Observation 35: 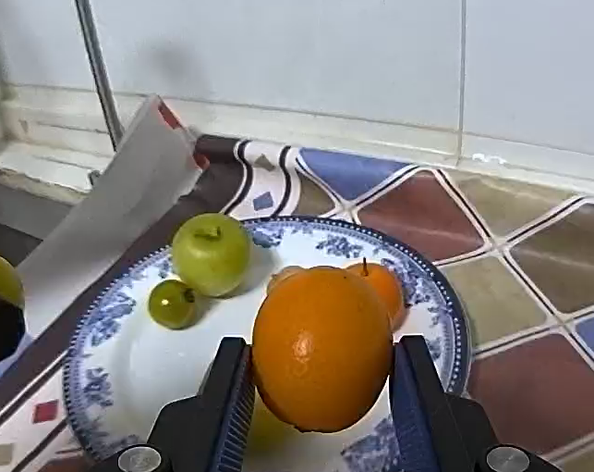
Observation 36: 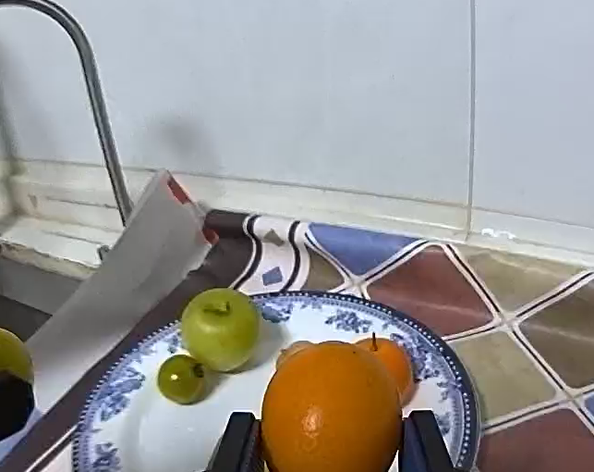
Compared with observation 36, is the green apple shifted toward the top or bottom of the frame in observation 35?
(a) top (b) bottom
a
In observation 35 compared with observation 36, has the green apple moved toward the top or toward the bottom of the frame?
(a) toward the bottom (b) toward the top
b
